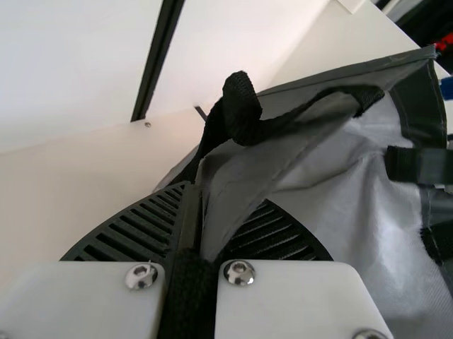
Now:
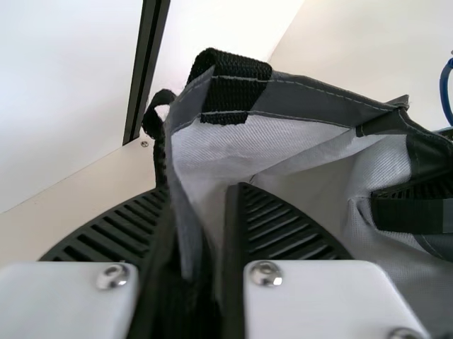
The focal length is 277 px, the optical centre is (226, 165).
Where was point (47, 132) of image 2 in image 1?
[77, 94]
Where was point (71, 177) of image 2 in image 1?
[87, 136]
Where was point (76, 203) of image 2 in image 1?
[86, 154]
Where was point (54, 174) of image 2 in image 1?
[75, 129]
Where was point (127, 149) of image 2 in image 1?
[132, 126]
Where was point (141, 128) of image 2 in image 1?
[146, 114]
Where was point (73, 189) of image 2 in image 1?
[86, 145]
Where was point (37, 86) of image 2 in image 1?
[78, 60]
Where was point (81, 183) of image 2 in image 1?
[93, 142]
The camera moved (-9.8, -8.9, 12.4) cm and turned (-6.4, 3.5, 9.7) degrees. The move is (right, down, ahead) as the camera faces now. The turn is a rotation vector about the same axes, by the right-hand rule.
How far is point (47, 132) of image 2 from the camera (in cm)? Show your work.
Match in image 1: (77, 94)
Lens distortion: small
Corrected for the turn = (77, 94) rotated by (6.4, -3.5, -9.7) degrees = (36, 87)
Shift in y = 87 − 132 = -45 px
Pixels from centre = 87 − 165 = -78 px
Depth = (focal length × move down − pixels from centre × move ahead) / shift = (277 × (-8.9) − (-78) × 12.4) / (-45) = (-2465.3 − (-967.2)) / (-45) = -1498.1 / (-45) = 33.3 cm
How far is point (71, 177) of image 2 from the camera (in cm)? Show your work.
Match in image 1: (87, 136)
Lens distortion: small
Corrected for the turn = (87, 136) rotated by (6.4, -3.5, -9.7) degrees = (57, 130)
Shift in y = 130 − 177 = -47 px
Pixels from centre = 130 − 165 = -35 px
Depth = (focal length × move down − pixels from centre × move ahead) / shift = (277 × (-8.9) − (-35) × 12.4) / (-47) = (-2465.3 − (-434)) / (-47) = -2031.3 / (-47) = 43.2 cm
